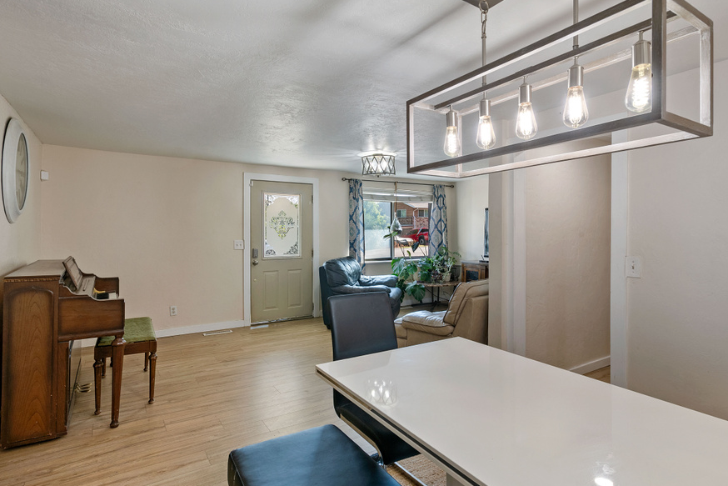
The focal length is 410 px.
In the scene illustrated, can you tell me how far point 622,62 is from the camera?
2.19 m

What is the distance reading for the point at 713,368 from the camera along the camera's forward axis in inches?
88.8

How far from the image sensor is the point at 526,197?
3.28 meters

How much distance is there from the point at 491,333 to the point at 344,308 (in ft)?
5.58

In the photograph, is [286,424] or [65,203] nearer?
[286,424]

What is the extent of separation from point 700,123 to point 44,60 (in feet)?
9.46

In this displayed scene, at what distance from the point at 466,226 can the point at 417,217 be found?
3.01 feet

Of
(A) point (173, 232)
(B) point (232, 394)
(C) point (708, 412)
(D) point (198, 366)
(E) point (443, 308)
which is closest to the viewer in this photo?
(C) point (708, 412)

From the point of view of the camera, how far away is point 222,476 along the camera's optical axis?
2.26 m

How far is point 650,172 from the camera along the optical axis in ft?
8.25

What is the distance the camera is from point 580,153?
134 cm

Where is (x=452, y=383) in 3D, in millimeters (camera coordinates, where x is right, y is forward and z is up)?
(335, 1562, -528)

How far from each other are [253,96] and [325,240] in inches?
146

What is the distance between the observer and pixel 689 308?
2.35 metres

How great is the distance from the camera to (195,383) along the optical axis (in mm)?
3596

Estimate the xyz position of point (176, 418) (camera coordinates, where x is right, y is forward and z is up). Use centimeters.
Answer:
(-131, 294, -123)

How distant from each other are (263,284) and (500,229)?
3.66 m

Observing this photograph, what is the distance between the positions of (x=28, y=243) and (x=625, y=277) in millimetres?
4822

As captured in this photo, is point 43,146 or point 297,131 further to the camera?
point 43,146

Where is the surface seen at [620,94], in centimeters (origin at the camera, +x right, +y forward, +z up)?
(167, 266, 97)

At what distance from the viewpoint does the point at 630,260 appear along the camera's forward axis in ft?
8.63

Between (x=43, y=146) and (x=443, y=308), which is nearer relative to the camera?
(x=43, y=146)

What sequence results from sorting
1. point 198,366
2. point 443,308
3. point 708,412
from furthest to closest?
point 443,308
point 198,366
point 708,412
